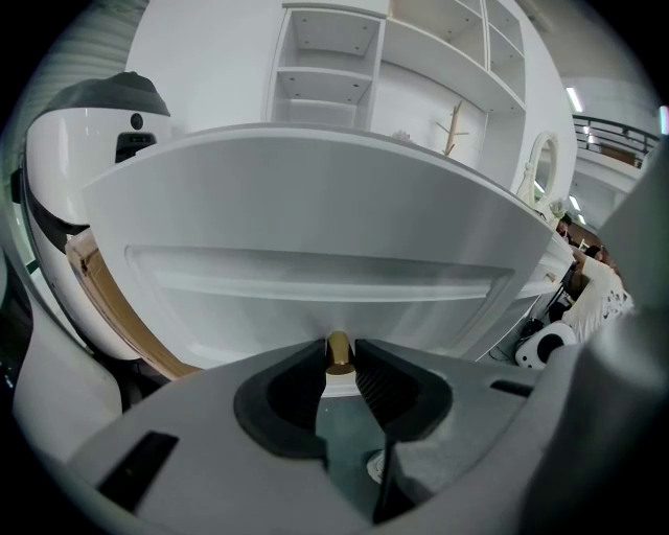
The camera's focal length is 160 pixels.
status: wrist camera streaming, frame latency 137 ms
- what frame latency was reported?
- 137 ms
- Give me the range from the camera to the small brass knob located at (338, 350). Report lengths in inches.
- I'd say 3.8 in.
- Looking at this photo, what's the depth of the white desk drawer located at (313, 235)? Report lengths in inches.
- About 3.1 in from the camera.
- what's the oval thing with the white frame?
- a mirror
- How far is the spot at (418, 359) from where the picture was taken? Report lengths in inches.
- It's 2.3 in away.
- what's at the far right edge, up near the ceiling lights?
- a dark balcony railing
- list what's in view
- A white drawer front with a knob, black gripper jaws, white shelving, an oval mirror, a white robot-like machine, a railing and people in the background.
